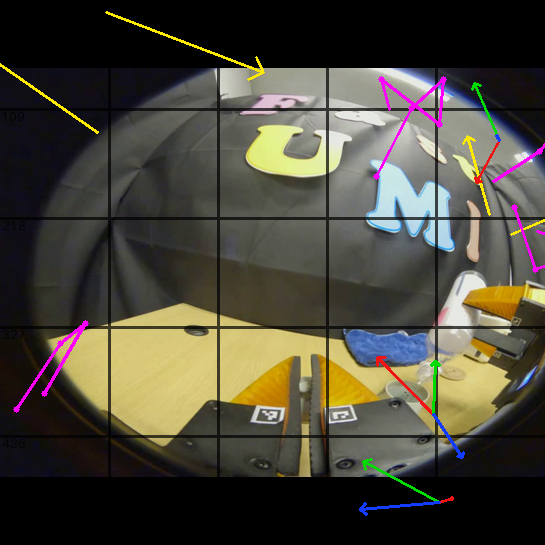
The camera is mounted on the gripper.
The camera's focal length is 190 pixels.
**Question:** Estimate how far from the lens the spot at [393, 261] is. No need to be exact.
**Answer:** 458 millimeters

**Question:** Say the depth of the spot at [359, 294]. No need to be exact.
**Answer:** 475 millimeters

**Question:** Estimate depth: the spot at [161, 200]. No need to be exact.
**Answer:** 520 millimeters

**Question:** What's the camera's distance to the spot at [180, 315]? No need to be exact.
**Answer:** 462 millimeters

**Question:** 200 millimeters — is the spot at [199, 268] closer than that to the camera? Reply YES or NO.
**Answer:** NO

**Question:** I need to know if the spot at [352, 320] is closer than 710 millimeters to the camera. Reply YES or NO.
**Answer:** YES

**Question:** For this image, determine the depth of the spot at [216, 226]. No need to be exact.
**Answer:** 503 millimeters

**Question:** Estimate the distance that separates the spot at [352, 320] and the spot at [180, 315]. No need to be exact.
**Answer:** 507 millimeters

